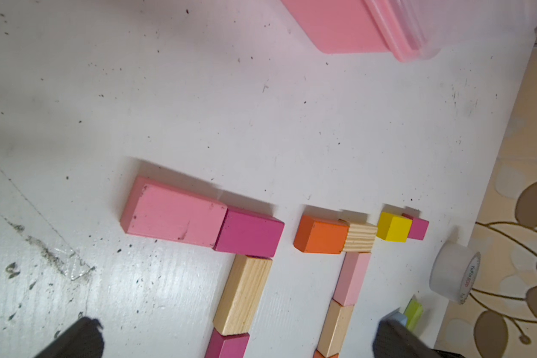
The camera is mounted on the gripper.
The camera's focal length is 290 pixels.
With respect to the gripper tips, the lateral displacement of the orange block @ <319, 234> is seventy-three millimetres right.
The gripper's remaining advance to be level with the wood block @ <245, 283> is ninety-seven millimetres.
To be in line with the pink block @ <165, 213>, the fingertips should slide forty-three millimetres left.
